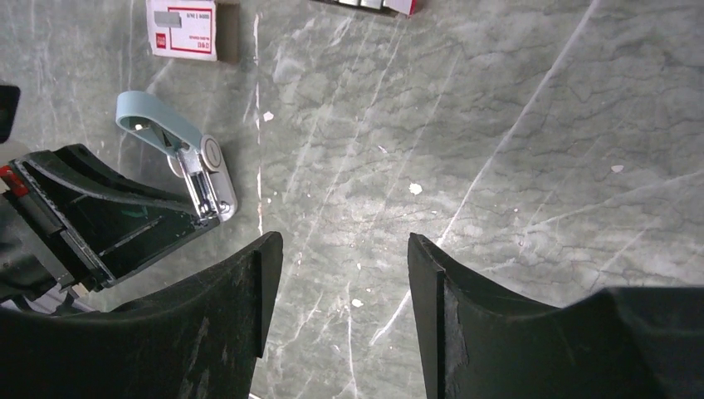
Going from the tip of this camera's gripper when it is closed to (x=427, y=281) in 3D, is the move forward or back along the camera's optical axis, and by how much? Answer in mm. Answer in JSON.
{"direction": "back", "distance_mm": 46}

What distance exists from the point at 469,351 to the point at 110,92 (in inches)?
14.41

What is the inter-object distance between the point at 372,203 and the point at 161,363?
0.174m

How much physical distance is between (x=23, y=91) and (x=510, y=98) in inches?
18.97

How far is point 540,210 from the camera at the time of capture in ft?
0.603

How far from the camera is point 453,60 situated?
7.25 inches

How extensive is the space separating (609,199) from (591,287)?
46 millimetres

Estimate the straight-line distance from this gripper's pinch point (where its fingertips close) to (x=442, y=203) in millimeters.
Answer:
80

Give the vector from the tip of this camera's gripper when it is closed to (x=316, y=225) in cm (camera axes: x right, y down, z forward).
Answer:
(-2.3, 0.1, 10.1)

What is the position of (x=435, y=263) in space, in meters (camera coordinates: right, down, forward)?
(0.022, 0.019, 0.105)

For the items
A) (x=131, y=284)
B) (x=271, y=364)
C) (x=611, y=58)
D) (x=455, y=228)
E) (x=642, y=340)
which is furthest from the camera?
(x=131, y=284)

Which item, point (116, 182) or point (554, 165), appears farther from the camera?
point (116, 182)

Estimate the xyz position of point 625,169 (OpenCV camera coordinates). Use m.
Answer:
(0.122, -0.013, 0.163)

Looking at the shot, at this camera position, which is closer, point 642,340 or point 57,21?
point 642,340

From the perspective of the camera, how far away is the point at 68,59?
0.330 m

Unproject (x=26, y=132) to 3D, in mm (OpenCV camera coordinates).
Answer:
(-372, -73, 400)

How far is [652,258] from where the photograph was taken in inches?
6.57

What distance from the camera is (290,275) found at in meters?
0.274

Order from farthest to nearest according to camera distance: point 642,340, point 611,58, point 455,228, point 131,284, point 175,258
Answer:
point 131,284
point 175,258
point 455,228
point 611,58
point 642,340

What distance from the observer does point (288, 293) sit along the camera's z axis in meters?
0.280

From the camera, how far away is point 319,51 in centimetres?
21.6

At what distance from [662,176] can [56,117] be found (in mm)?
495

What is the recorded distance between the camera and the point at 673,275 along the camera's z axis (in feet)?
0.541

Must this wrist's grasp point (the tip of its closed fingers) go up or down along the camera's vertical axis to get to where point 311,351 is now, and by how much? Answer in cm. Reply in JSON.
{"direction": "down", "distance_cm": 10.3}

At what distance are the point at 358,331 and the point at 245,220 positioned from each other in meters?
0.119

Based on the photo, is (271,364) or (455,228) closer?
(455,228)

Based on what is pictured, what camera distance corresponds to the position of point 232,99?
10.05 inches
